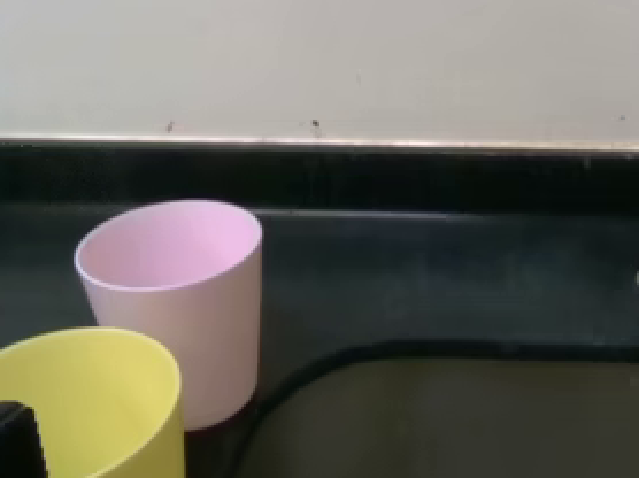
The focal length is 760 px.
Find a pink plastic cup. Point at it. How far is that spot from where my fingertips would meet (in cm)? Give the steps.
Where the fingertips would meet: pixel (408, 462), depth ≈ 9.7 cm
Pink plastic cup: pixel (166, 260), depth ≈ 34.2 cm
Forward = object depth - fingertip depth = 34.2 - 9.7 = 24.5 cm
Right of the fingertips ≈ -10.9 cm
Down from the fingertips ≈ -0.5 cm
Total distance = √(forward² + right² + down²) = √(24.5² + (-10.9)² + (-0.5)²) = 26.8 cm
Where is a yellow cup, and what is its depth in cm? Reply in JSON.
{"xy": [95, 375], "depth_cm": 26.2}
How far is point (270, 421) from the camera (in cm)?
34.0
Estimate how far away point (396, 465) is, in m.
0.344
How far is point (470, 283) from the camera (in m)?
0.434
